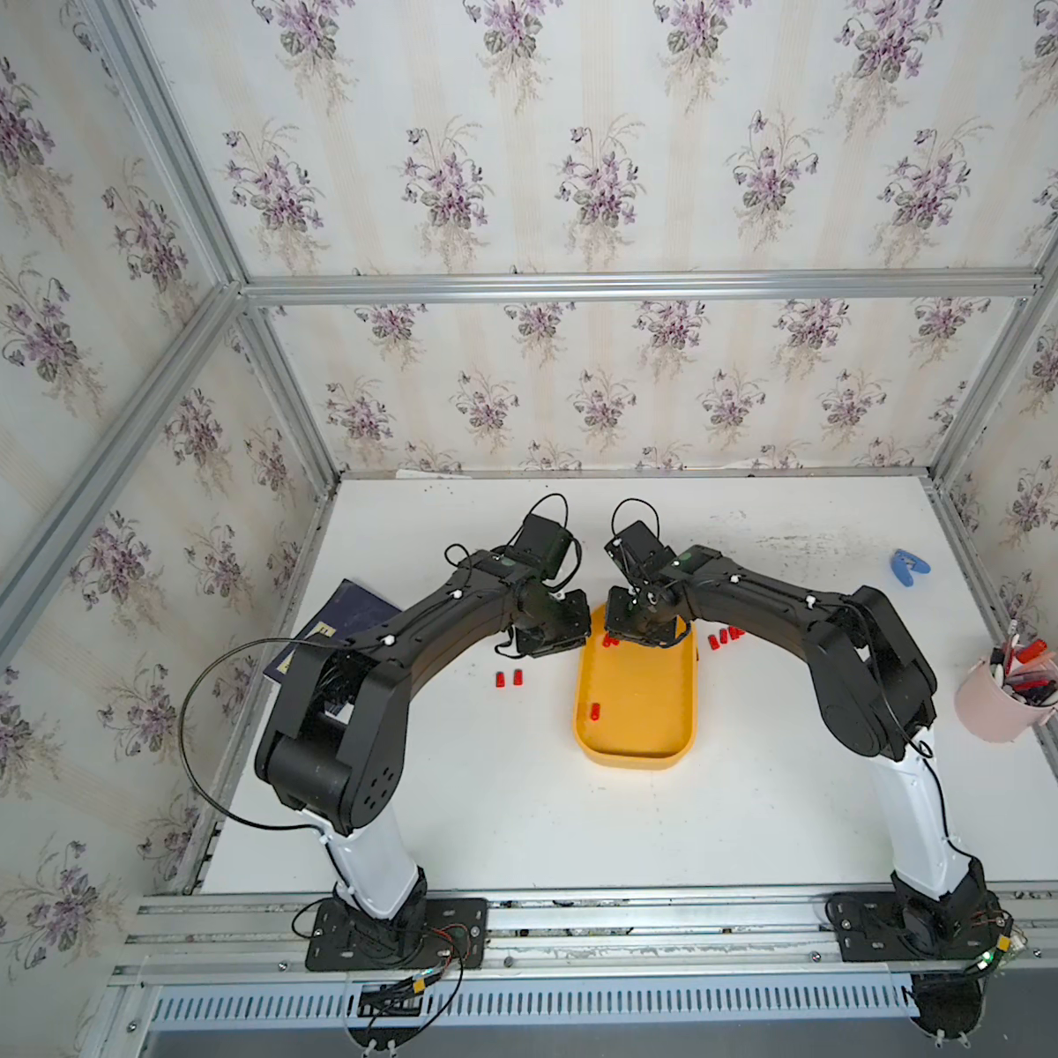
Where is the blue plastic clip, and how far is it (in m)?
(903, 563), 1.084 m
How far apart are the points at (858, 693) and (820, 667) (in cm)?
3.6
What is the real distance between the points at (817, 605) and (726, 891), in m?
0.41
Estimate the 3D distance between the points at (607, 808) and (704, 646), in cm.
27.5
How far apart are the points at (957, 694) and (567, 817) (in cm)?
59.1
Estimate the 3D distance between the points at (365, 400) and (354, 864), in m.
0.81
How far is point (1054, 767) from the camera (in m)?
0.90
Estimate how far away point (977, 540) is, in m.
1.19
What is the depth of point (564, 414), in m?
1.17
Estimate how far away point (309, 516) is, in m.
1.21
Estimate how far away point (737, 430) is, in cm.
121.2
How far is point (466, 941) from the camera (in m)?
0.74
